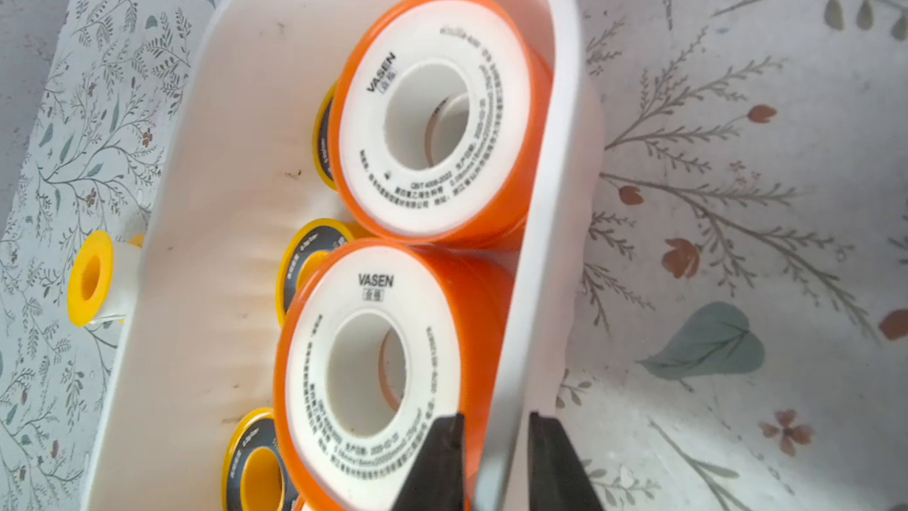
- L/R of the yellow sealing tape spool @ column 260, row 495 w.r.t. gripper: left
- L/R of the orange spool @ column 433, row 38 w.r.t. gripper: left
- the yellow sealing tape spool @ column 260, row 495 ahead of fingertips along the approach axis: 4.7 cm
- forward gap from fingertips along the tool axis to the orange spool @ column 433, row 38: 7.4 cm
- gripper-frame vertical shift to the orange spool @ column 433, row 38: 6.9 cm up
